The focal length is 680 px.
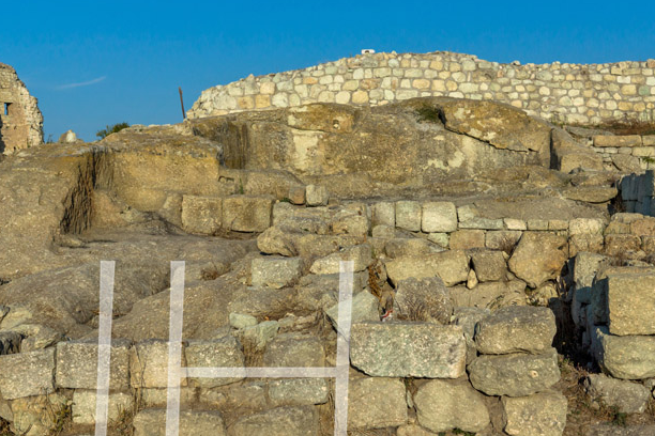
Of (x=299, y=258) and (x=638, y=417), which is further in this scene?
(x=299, y=258)

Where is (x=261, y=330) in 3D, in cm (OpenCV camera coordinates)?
(-45, 78, 469)

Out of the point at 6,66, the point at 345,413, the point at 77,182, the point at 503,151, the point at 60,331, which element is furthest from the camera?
the point at 6,66

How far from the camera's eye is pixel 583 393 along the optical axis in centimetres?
482

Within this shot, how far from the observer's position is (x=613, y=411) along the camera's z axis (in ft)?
15.1

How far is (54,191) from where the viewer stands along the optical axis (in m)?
7.93

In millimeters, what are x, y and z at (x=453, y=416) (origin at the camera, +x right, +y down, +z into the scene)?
(801, 1264, 4255)

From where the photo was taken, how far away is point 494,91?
1490 centimetres

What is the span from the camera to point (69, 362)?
4.39 metres

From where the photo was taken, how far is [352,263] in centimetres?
585

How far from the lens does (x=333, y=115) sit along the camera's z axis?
1163 cm

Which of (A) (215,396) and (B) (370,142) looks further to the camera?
(B) (370,142)

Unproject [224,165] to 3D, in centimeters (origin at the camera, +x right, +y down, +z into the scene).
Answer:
(-151, -77, 1011)

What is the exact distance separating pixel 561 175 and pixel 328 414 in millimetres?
7160

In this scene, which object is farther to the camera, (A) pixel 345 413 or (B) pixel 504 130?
(B) pixel 504 130

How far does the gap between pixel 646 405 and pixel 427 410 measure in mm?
1634

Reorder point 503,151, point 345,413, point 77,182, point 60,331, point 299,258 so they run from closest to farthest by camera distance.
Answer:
1. point 345,413
2. point 60,331
3. point 299,258
4. point 77,182
5. point 503,151

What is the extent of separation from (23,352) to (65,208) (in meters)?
3.67

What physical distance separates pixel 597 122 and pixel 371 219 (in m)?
9.04

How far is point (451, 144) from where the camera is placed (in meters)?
11.5

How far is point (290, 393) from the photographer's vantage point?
14.3 ft

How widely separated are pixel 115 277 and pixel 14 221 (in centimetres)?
189

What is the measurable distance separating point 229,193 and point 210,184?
36 centimetres
